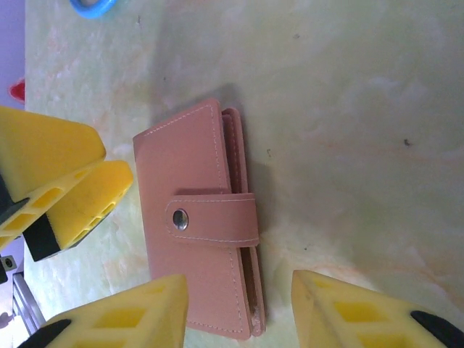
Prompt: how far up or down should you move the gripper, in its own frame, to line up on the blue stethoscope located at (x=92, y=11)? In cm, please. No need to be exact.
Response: 10 cm up

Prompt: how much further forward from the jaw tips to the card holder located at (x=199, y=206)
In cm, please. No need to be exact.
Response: 4 cm

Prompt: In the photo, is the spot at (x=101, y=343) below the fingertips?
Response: yes

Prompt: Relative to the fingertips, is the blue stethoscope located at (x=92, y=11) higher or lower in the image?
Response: higher

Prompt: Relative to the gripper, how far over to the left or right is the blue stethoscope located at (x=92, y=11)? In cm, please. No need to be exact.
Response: 11 cm to the left

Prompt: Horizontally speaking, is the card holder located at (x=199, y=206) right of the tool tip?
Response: no

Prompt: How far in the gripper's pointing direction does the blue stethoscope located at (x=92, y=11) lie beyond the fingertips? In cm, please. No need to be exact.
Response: 19 cm

